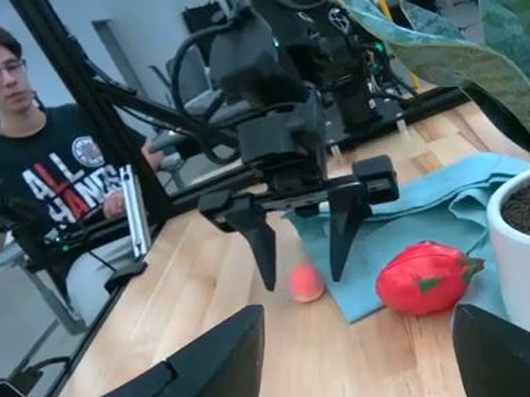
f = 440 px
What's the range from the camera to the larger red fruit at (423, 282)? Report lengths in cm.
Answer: About 29.4 cm from the camera.
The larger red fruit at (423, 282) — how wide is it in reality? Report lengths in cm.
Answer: Around 5.4 cm, I'd say.
